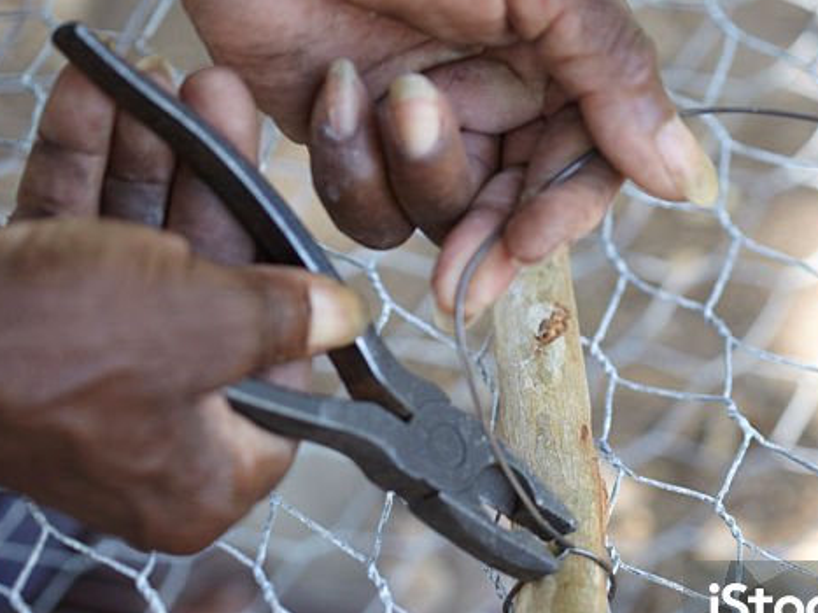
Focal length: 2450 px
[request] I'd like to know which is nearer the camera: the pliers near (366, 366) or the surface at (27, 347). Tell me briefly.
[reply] The closer one is the surface at (27, 347).
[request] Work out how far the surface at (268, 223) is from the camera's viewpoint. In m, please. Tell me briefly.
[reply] The surface at (268, 223) sits about 0.626 m away.
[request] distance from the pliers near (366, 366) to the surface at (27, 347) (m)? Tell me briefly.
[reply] Around 0.107 m, point to point.
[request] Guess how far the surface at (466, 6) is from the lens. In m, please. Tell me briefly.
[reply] Its depth is about 0.669 m.
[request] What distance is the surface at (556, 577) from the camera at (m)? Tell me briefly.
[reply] 0.630 m from the camera.
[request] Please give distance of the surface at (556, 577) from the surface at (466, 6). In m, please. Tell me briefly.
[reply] The distance is about 0.160 m.
